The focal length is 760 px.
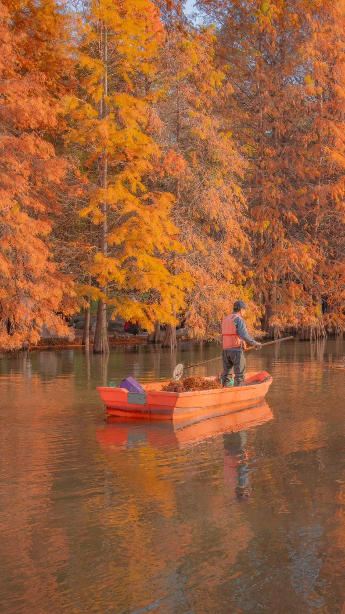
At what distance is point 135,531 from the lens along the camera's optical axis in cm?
752

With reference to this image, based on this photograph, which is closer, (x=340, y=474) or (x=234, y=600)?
(x=234, y=600)

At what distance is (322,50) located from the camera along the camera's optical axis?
37806mm

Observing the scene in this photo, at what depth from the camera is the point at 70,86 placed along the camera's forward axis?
31.9m

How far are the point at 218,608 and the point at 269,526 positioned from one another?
202cm

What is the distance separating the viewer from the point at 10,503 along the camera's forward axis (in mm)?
8645

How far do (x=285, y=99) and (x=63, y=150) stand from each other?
11865 millimetres

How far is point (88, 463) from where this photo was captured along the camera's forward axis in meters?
10.7

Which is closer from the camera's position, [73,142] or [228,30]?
[73,142]

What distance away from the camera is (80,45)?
30060mm

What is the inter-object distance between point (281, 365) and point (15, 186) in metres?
11.5

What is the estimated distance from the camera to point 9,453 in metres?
11.4

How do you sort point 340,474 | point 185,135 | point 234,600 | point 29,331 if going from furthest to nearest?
1. point 185,135
2. point 29,331
3. point 340,474
4. point 234,600

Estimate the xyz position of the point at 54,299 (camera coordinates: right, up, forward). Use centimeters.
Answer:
(-448, 28, 2894)

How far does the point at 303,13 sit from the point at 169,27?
772 cm

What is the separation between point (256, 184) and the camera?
39.3m

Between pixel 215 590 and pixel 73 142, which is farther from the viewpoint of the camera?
pixel 73 142

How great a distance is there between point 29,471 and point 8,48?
21661 millimetres

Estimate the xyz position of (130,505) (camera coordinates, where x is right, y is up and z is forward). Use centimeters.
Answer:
(-46, -218, 847)

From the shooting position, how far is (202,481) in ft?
31.2

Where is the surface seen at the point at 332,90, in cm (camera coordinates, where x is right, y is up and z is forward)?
(823, 1109, 3839)

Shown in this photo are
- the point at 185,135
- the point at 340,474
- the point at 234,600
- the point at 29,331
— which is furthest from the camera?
the point at 185,135

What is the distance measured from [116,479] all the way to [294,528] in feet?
9.48
